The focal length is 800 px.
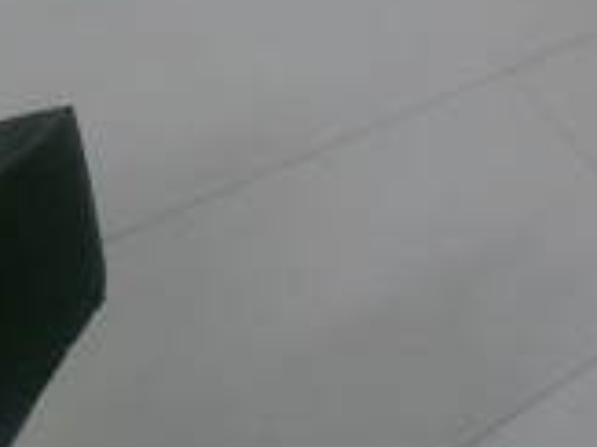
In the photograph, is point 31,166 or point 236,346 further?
point 236,346

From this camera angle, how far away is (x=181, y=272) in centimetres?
21.2

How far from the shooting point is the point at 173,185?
0.742 feet

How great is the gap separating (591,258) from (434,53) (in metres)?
0.086

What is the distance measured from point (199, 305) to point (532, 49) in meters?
0.139

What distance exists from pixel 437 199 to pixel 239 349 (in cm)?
7.0

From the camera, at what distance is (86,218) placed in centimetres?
8.8

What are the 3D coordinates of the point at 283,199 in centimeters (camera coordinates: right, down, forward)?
(-0.3, -0.7, 22.4)

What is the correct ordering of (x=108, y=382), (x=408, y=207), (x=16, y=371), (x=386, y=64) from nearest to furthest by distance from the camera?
(x=16, y=371), (x=108, y=382), (x=408, y=207), (x=386, y=64)

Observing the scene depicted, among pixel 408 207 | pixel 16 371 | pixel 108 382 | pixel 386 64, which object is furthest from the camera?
pixel 386 64

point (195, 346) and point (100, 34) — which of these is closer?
point (195, 346)

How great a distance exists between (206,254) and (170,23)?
8.5cm

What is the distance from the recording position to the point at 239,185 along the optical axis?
226 mm

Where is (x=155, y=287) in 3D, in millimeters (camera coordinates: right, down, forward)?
(-34, 16, 209)

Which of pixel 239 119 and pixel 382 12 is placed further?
pixel 382 12

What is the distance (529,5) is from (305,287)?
0.136 m

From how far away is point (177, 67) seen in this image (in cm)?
24.9

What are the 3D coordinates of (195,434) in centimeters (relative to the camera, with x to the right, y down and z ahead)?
(-2.2, 4.8, 18.9)

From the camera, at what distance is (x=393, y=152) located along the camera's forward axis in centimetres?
23.3

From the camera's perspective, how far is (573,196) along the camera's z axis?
8.87 inches

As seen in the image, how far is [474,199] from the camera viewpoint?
22.5cm

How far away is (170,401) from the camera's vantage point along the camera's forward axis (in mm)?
193
